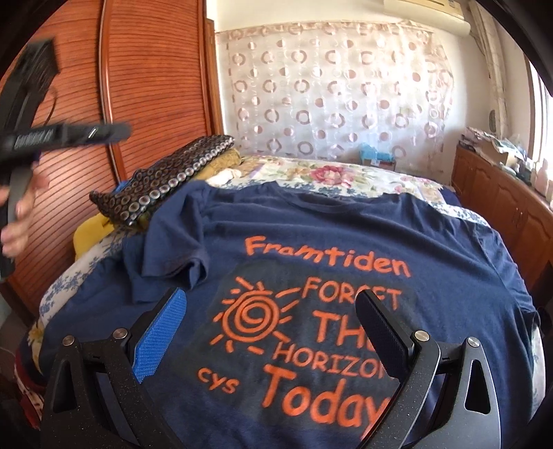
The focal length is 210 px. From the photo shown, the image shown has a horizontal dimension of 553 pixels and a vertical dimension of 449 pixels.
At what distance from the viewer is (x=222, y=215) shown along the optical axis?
0.994ft

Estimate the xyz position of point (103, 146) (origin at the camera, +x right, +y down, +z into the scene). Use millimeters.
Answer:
(-679, -333, 616)

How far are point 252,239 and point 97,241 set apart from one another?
46.4cm

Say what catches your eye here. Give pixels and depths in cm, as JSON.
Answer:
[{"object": "navy T-shirt", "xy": [346, 242], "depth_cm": 24.3}, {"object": "sleeve", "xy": [173, 249], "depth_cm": 24.9}]

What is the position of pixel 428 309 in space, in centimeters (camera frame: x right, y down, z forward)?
(14.7, 7.6, 14.9)

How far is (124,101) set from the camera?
2.031ft

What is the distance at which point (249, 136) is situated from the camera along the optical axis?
6.948 ft

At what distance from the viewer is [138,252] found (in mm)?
231

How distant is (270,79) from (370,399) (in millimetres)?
2240

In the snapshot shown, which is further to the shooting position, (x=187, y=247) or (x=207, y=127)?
(x=207, y=127)

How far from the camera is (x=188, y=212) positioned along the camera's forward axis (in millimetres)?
288

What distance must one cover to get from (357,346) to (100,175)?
3.163 ft

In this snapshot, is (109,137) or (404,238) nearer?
(109,137)

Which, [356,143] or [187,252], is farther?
[356,143]

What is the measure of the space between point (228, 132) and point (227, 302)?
232.1 centimetres

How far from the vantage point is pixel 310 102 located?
1.716m

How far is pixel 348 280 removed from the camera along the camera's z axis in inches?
7.70

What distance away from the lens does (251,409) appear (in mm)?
103
